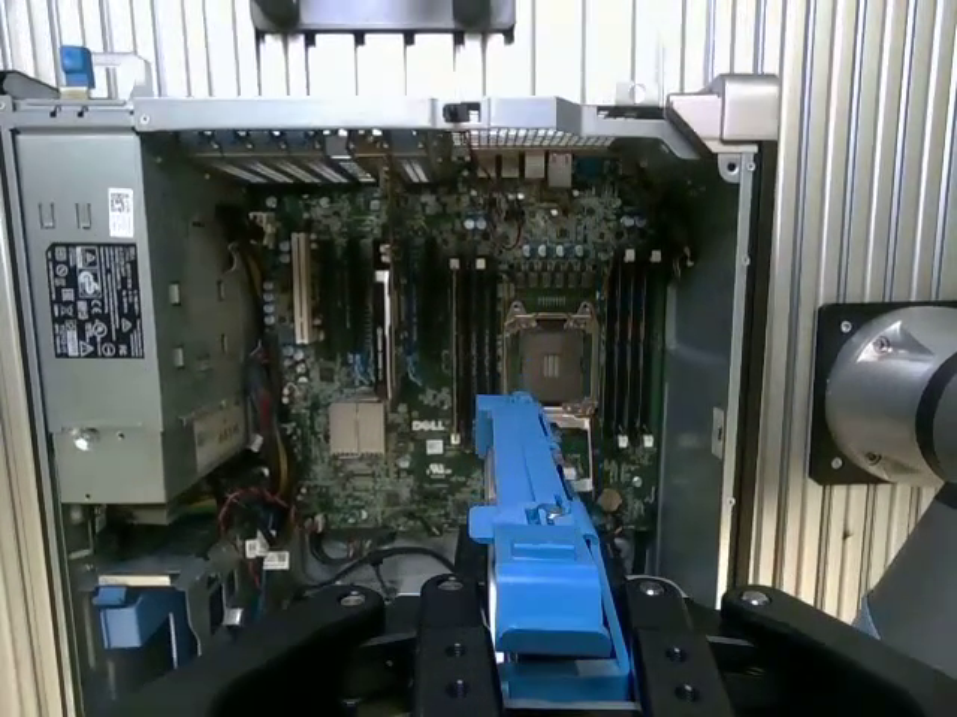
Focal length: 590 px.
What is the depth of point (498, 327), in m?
0.482
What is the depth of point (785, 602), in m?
0.109
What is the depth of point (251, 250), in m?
0.458
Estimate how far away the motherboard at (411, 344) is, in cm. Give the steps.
Real size: about 31.5 cm
Edges: (276, 346), (662, 341)
Apparent size = sqrt((662 - 276)^2 + (346 - 341)^2) = 386 px
Distance = focal length * real size / apparent size = 590 * 31.5 / 386 = 48.1 cm
